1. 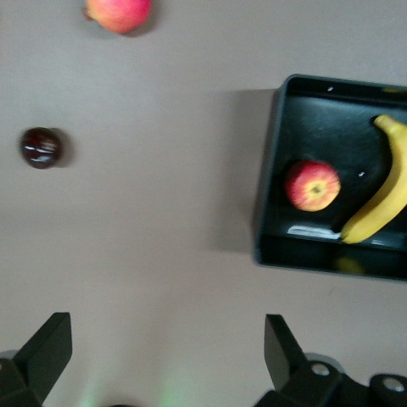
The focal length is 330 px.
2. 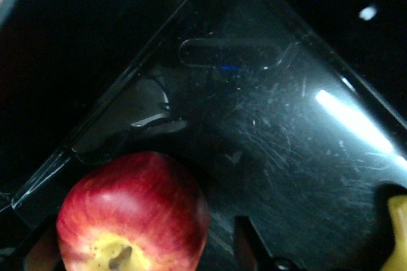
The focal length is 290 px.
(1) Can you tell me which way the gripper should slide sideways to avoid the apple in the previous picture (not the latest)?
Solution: left
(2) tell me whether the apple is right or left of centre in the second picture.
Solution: left
